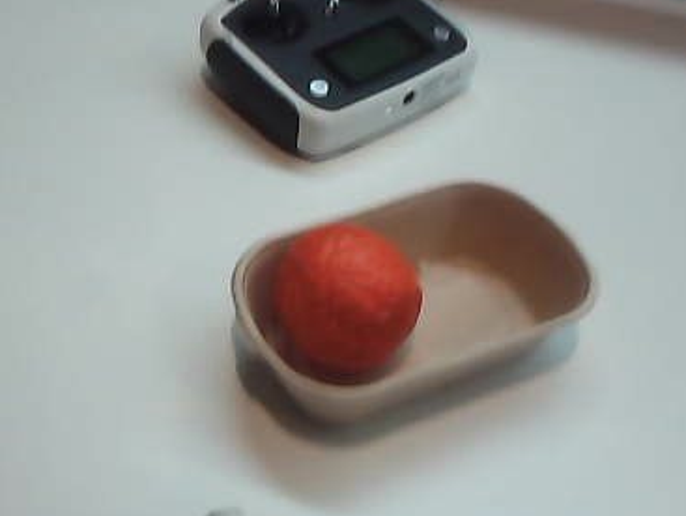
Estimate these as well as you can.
* **the paper lunchbox near (548,264) or pixel (619,165) farther away:** Pixel (619,165).
* **pixel (292,337) or pixel (374,21) farther away:** Pixel (374,21).
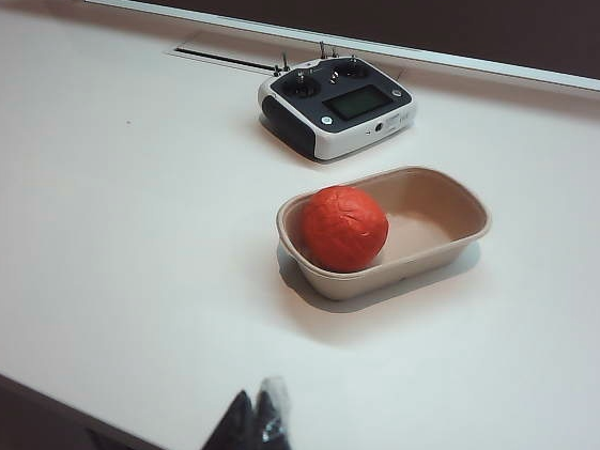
* **the orange near (344,228) or the controller near (338,107) farther away:** The controller.
* **the lunchbox near (403,272) or pixel (342,163) farther away:** Pixel (342,163).
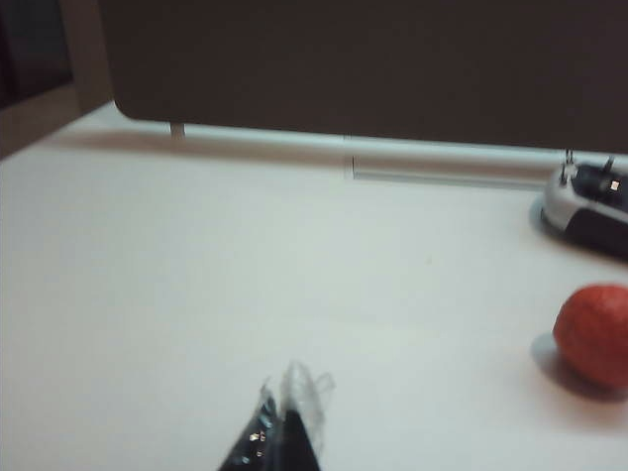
* **pixel (205,150) or the orange near (595,334) farther away:** Pixel (205,150).
* **pixel (54,244) or pixel (319,201) farther away:** Pixel (319,201).
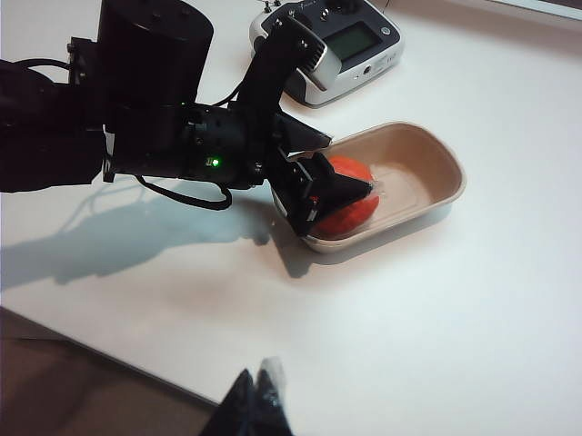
* **pixel (44,121) or pixel (478,60) farther away:** Pixel (478,60).
* **pixel (301,278) or pixel (293,89) farther away:** Pixel (293,89).
